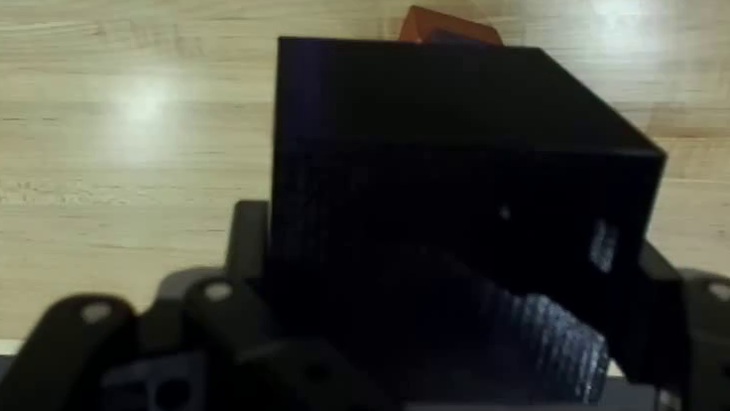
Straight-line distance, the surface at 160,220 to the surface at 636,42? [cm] The surface at 636,42 lies at a distance from the surface at 160,220 of about 31cm.
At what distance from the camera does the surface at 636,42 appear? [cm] The distance from the camera to the surface at 636,42 is 41cm.
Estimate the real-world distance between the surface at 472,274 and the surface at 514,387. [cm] The distance separating the surface at 472,274 and the surface at 514,387 is roughly 3cm.
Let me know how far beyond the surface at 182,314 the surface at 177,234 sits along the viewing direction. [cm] The distance from the camera to the surface at 177,234 exceeds that to the surface at 182,314 by 38cm.
